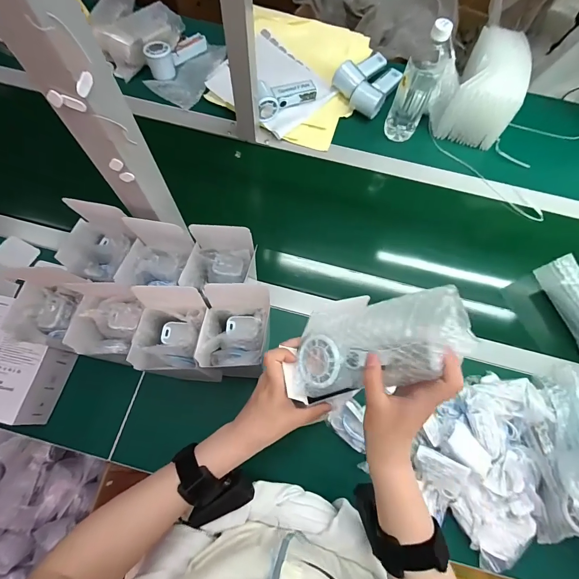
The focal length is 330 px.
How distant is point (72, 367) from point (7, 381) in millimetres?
82

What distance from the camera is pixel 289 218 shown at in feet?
3.577

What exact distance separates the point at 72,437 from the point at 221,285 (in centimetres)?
37.4

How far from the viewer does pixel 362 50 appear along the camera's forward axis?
780 mm

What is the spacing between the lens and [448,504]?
47.8 centimetres

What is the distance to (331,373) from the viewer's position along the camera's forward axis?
0.349 m

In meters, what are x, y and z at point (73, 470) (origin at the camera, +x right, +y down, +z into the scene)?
(-0.512, 0.429, 0.790)

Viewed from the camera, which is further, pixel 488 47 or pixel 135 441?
pixel 488 47

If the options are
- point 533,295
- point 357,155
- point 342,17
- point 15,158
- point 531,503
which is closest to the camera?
point 531,503

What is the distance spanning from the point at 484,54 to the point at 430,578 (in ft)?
2.808

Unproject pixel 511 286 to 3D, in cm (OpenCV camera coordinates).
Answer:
(46.0, -0.5, 68.8)

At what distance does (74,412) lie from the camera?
52.0cm

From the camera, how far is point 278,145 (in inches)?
28.23

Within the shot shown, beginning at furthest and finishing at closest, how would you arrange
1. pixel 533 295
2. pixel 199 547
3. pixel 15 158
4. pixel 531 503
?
pixel 15 158
pixel 533 295
pixel 531 503
pixel 199 547

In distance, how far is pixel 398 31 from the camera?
1236 mm

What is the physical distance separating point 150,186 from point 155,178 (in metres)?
0.015

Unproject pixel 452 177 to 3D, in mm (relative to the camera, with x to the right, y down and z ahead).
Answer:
(358, -246, 733)

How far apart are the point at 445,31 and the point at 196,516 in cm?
77.6

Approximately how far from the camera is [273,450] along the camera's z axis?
51.1 cm

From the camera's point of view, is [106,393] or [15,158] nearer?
[106,393]

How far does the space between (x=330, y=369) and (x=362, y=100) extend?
0.619 metres

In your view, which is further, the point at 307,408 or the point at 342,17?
the point at 342,17

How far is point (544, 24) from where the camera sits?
139.7cm
